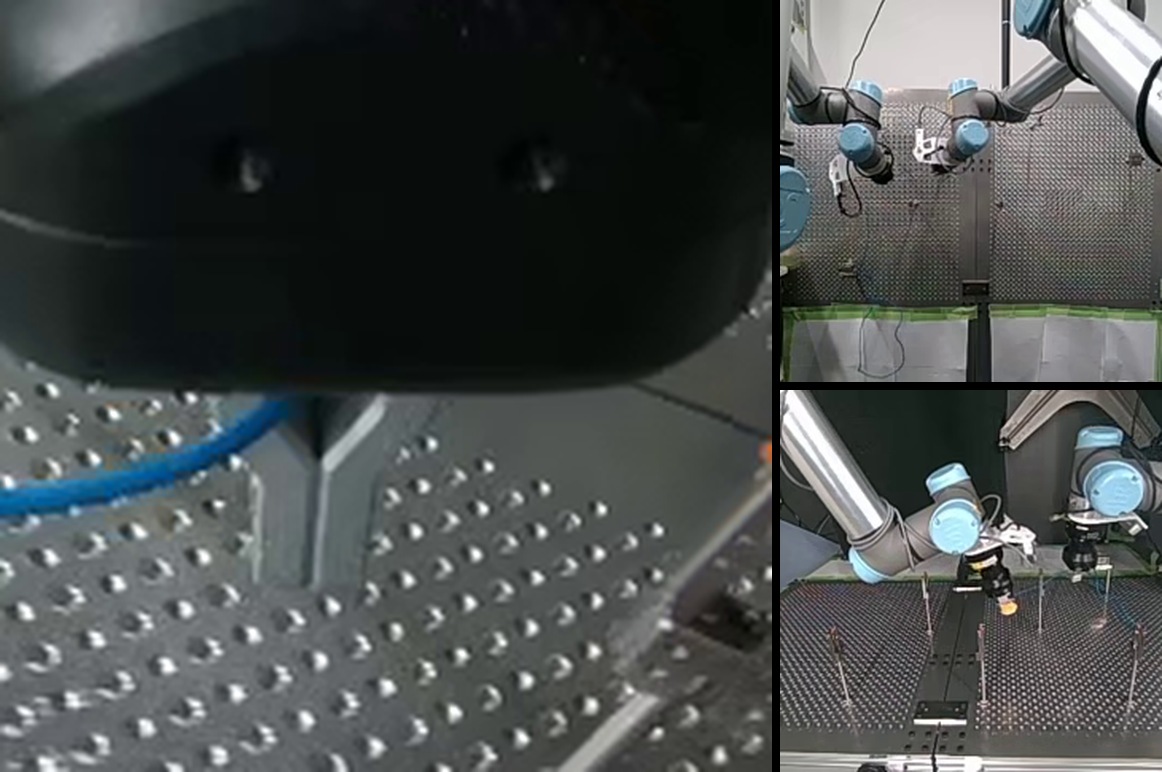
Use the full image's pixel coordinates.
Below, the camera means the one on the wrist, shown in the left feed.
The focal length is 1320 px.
Input: Identify whichever of the surface at (538, 573) and the surface at (67, 538) lies farther from the camera.
Output: The surface at (538, 573), it's more distant.
Input: At what distance from the camera does the surface at (704, 390) appear?
Output: Close to 0.513 m.
Input: Depth to the surface at (682, 678), please.
Output: Roughly 0.249 m from the viewpoint.
Input: Let me know the depth of the surface at (739, 359).
Output: I'd say 0.535 m.
Input: what is distance of the surface at (625, 743) to the camera
Output: The camera is 0.275 m from the surface at (625, 743).
Input: what is distance between the surface at (704, 390) and the surface at (625, 743)
Output: I'd say 0.257 m.
